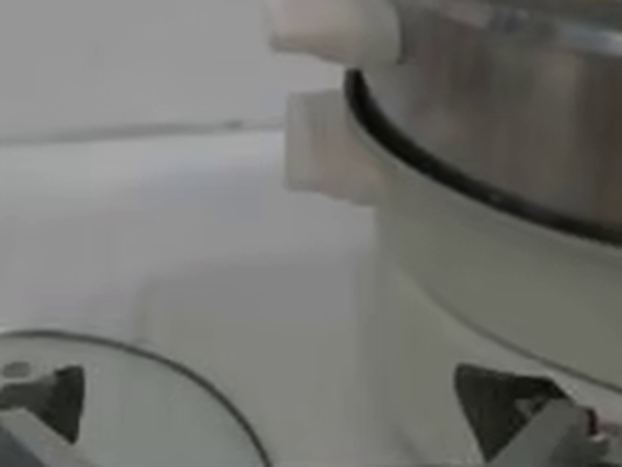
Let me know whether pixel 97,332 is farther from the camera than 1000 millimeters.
no
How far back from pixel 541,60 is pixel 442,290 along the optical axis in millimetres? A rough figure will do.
82
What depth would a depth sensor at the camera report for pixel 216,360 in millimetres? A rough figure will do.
472
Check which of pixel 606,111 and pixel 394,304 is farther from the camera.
pixel 394,304
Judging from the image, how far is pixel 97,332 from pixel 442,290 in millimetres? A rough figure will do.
220
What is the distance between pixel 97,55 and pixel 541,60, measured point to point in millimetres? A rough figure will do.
474
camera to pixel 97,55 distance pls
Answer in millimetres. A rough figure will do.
676
